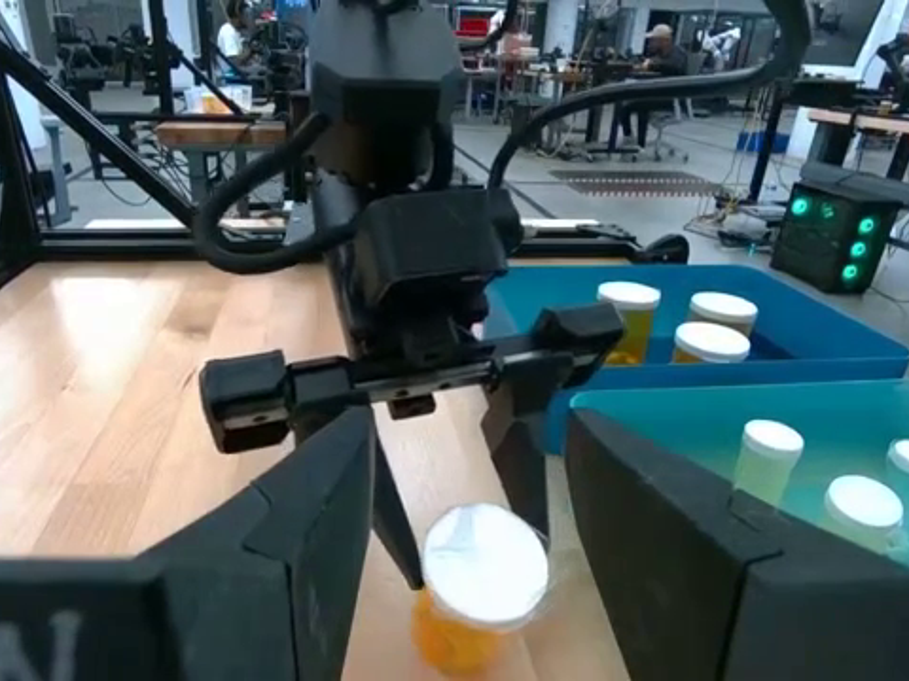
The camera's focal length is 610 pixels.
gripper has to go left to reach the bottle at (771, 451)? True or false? False.
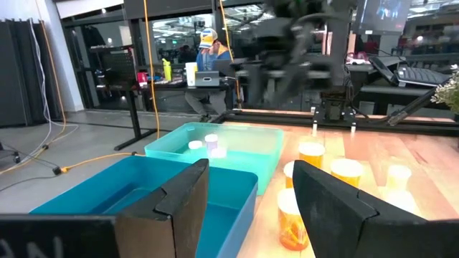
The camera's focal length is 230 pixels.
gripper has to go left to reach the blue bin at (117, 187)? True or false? True.
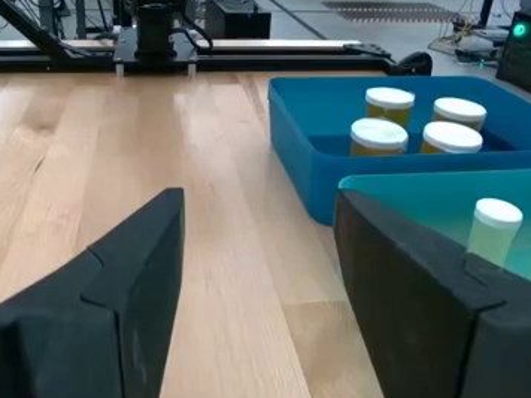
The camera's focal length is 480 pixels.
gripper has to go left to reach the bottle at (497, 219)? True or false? False.
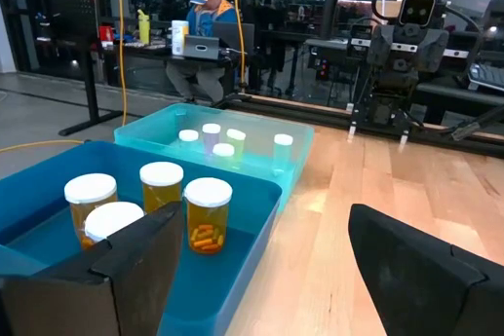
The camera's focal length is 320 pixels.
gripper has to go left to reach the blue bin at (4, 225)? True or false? True.
